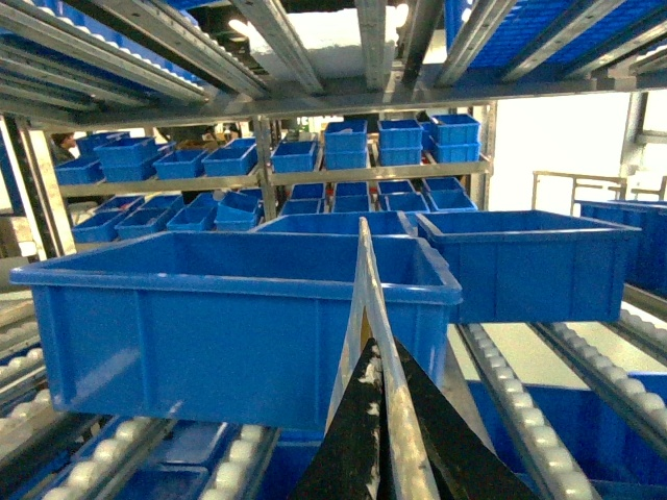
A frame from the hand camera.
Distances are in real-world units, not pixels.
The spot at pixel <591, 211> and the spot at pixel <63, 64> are 1.14 metres apart.
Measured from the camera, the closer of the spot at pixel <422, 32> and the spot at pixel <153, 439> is the spot at pixel <153, 439>.
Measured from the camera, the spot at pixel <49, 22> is 0.53 metres away.
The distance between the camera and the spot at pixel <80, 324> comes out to 0.43 metres.
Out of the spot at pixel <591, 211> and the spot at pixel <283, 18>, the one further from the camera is the spot at pixel <591, 211>.
